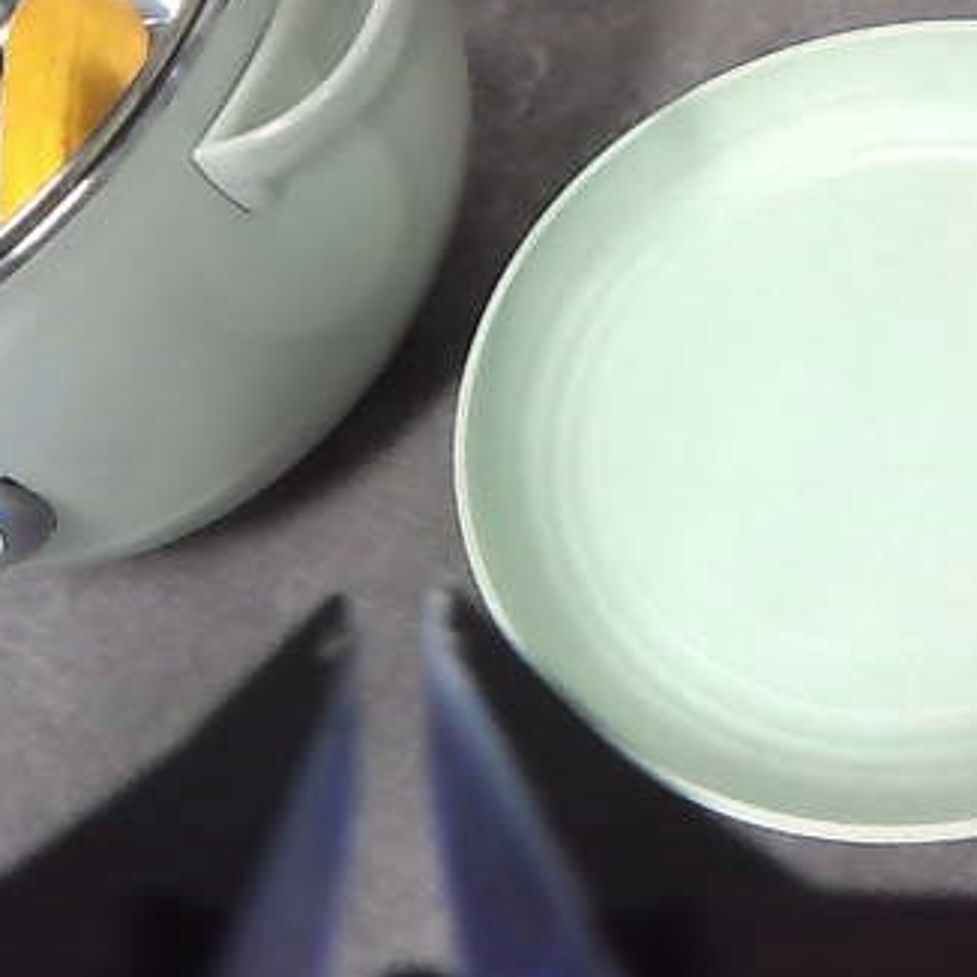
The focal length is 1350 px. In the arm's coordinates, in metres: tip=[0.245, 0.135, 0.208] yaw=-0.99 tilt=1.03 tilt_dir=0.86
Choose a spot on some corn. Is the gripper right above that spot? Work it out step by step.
Corn: pixel (64, 67)
Where the gripper would land: (770, 973)
Gap right in the picture: about -0.149 m
Gap up in the picture: about 0.236 m
Picture right, in the arm's axes = (cos(yaw), sin(yaw)) = (cos(-0.99), sin(-0.99)) = (0.549, -0.836)
Picture up, in the arm's axes = (-sin(yaw), cos(yaw)) = (0.836, 0.549)
Move = gap right * picture right + gap up * picture up = -0.149 * (0.549, -0.836) + 0.236 * (0.836, 0.549) = (0.115, 0.254) m
Goal = tip + move = (0.245, 0.135) + (0.115, 0.254) = (0.360, 0.389) m
Length of the move = sqrt(0.115^2 + 0.254^2) = 0.279 m
Lined up (within 0.02 m)? 0.279 >= 0.02, so no
